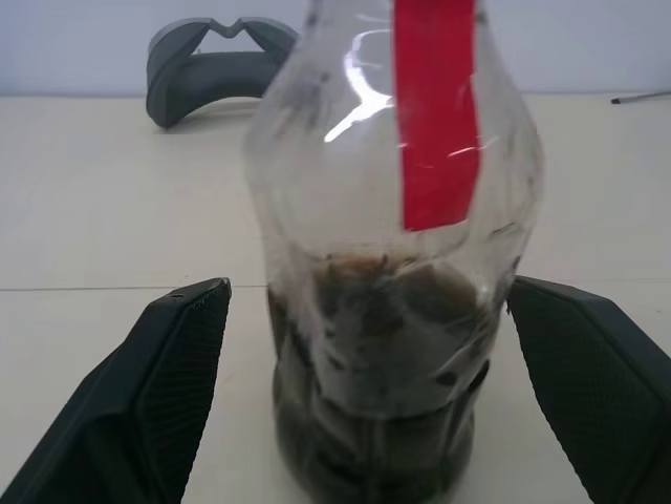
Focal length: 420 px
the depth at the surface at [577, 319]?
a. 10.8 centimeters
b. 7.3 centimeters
b
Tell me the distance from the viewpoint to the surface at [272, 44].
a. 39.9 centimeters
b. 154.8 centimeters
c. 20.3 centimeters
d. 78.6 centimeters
a
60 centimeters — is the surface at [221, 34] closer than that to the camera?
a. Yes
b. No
a
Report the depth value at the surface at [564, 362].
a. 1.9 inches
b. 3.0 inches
b
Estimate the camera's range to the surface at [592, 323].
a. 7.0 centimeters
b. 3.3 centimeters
a
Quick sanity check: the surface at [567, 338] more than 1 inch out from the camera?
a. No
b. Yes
b
